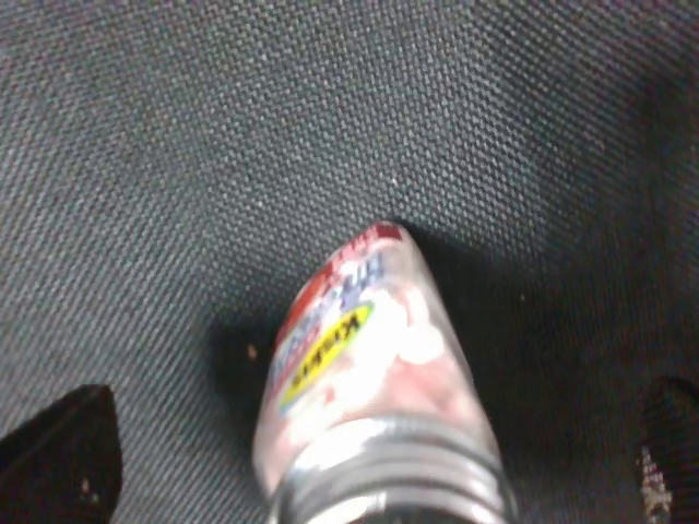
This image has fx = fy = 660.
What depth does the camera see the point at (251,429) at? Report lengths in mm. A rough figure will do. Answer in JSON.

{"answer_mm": 166}

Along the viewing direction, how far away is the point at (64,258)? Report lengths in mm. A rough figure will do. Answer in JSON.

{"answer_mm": 151}

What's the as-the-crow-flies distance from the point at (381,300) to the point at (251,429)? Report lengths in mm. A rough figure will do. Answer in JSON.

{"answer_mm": 72}

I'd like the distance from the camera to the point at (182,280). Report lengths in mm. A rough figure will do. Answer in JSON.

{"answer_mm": 153}

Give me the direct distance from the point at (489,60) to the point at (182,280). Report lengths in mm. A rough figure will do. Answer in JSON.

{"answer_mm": 83}

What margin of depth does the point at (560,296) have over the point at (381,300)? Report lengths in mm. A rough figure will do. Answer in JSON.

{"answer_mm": 46}

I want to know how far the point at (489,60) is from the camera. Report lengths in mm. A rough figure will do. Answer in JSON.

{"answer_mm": 139}

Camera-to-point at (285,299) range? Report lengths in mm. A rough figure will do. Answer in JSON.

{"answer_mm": 157}

